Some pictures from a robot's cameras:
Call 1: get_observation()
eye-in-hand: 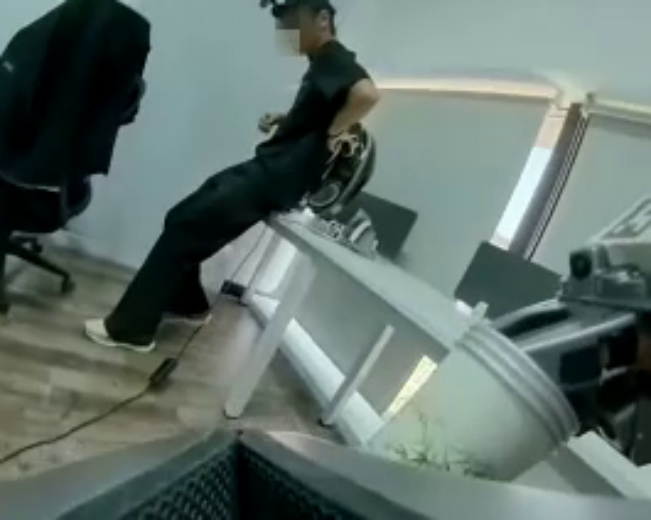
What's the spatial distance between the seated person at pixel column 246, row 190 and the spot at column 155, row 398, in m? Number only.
0.83
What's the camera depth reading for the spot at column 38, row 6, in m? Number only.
1.24
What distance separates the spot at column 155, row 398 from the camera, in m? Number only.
1.16
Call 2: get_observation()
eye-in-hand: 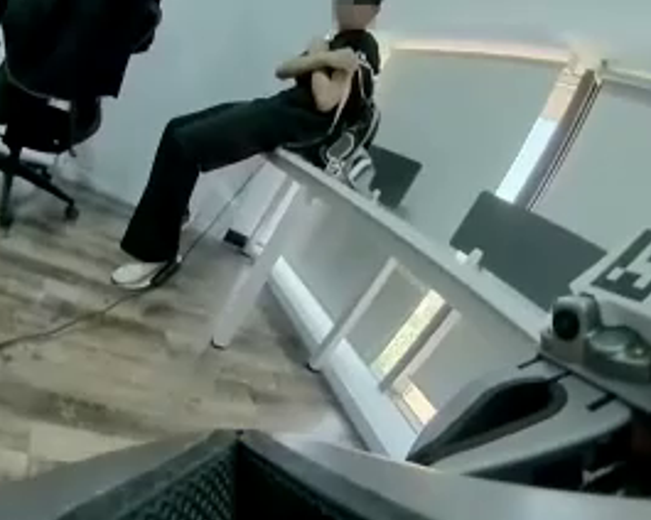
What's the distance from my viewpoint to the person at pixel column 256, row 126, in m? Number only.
1.34
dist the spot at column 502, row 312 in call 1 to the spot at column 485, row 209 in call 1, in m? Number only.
0.55
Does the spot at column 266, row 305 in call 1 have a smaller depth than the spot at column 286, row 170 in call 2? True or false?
false
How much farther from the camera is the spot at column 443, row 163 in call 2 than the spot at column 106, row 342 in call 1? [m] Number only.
0.52
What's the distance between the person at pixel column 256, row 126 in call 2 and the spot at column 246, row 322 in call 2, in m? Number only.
0.87
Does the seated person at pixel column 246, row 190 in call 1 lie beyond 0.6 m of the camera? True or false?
true
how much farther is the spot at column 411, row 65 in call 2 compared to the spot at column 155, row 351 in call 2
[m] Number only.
1.02
